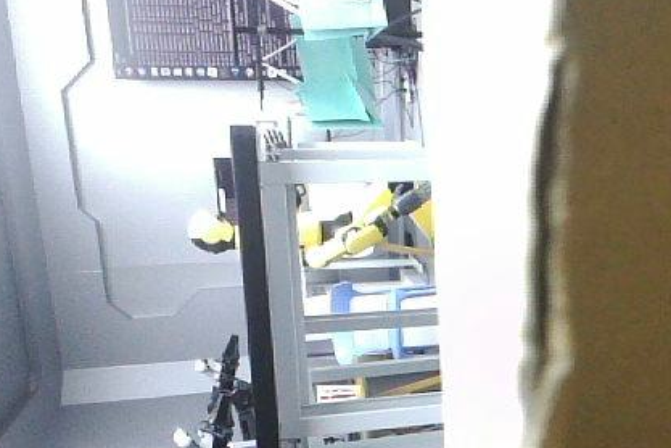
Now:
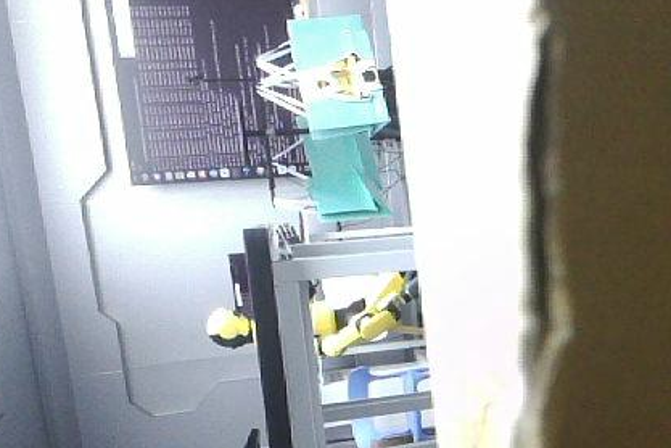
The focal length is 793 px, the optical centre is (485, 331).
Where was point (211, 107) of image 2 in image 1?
[201, 1]
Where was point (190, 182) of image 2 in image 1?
[176, 80]
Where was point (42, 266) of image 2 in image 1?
[20, 157]
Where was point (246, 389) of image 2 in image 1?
[228, 296]
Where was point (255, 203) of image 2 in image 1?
[243, 104]
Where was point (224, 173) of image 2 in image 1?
[212, 72]
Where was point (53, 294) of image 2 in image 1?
[31, 186]
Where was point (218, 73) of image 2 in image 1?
out of view
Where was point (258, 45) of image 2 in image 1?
out of view
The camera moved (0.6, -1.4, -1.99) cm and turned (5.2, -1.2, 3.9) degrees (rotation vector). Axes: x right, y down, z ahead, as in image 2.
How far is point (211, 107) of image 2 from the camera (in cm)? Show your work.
Match in image 1: (201, 1)
Lens distortion: small
Corrected for the turn = (201, 1) rotated by (-5.2, 1.2, -3.9) degrees = (210, 103)
Shift in y = 103 - 107 = -4 px, too small to triangulate
Depth by eye ~ 439.4 cm
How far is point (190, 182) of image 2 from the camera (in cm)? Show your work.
Match in image 1: (176, 80)
Lens distortion: small
Corrected for the turn = (176, 80) rotated by (-5.2, 1.2, -3.9) degrees = (188, 179)
Shift in y = 179 - 182 = -3 px, too small to triangulate
Depth by eye ~ 444.1 cm
